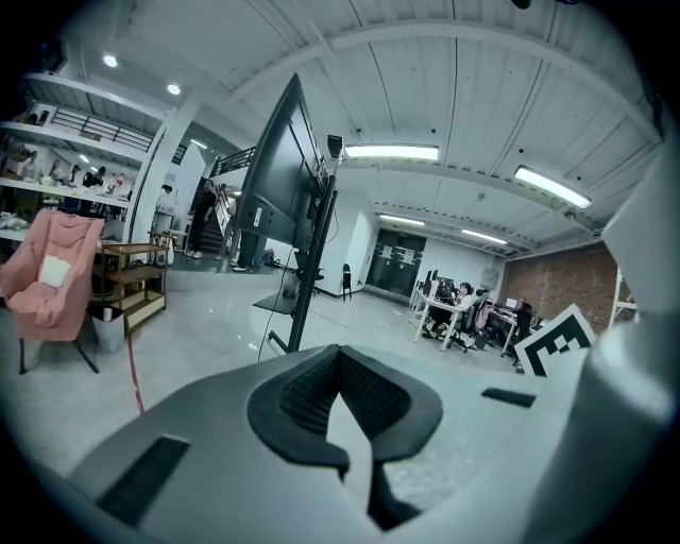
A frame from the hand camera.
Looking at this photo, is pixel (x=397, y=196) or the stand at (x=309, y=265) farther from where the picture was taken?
pixel (x=397, y=196)
